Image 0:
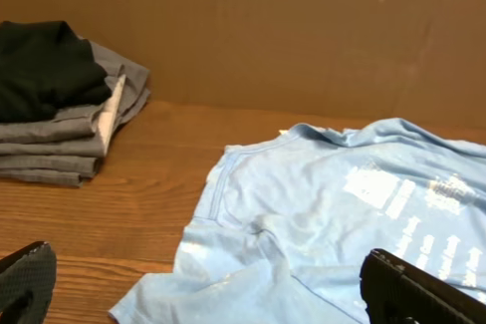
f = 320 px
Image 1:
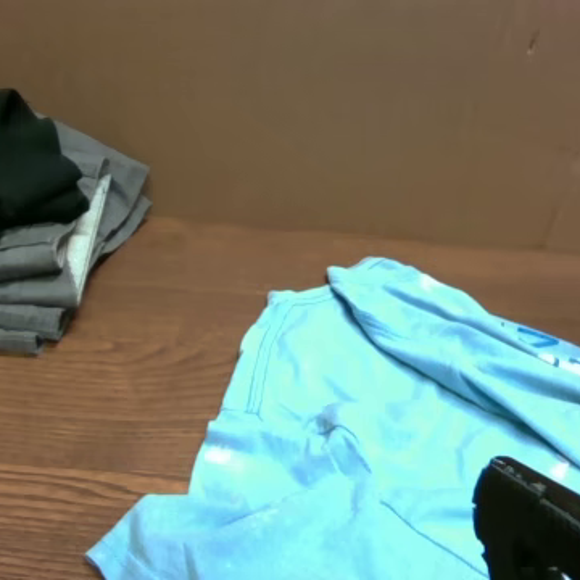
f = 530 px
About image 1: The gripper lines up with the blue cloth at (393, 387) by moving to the right.
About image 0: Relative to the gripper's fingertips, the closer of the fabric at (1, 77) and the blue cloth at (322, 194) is the blue cloth.
